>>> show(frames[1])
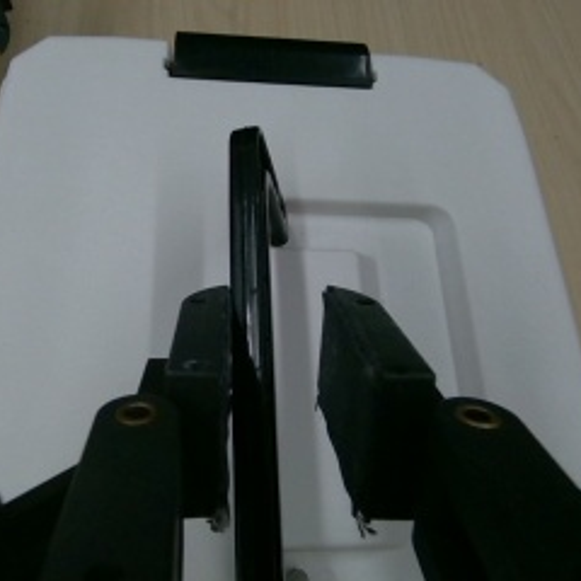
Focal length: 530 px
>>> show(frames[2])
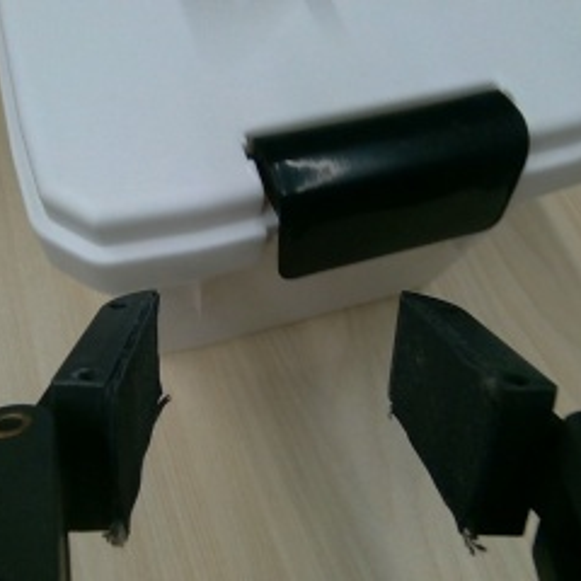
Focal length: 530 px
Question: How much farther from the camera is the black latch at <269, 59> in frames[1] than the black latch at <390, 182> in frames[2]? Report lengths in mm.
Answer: 55mm

